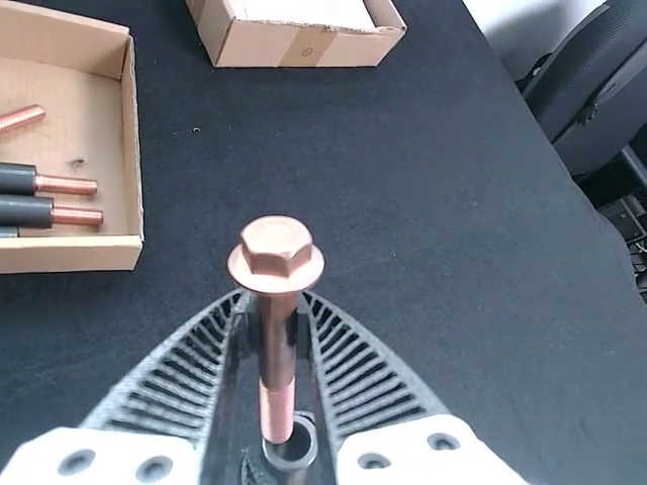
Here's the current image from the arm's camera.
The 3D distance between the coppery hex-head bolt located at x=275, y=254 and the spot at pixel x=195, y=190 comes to 258 millimeters.
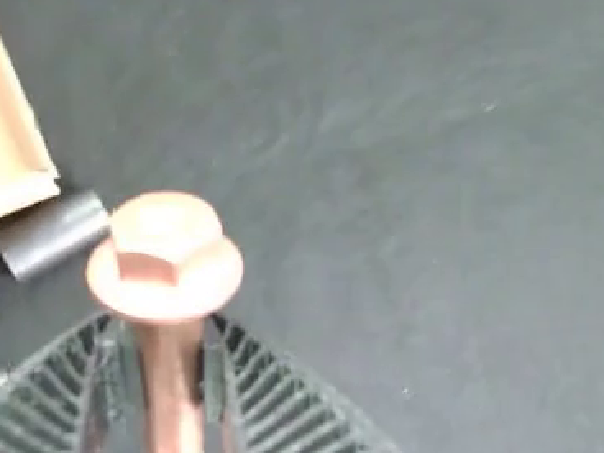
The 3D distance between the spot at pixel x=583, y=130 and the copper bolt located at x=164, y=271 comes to 246 millimeters.
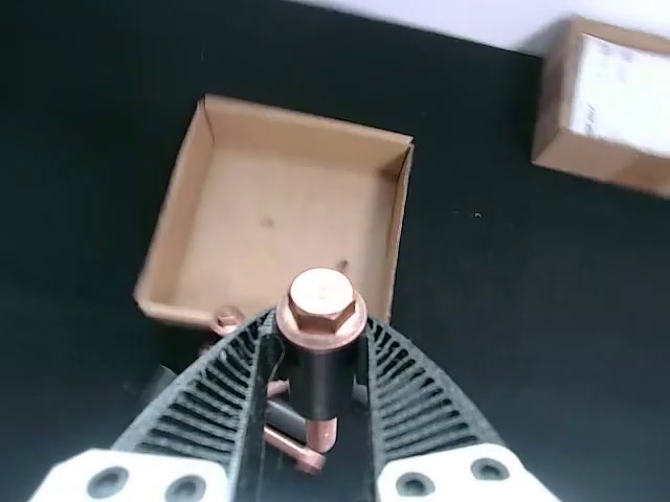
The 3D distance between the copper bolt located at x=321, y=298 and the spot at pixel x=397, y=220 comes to 238 millimeters.
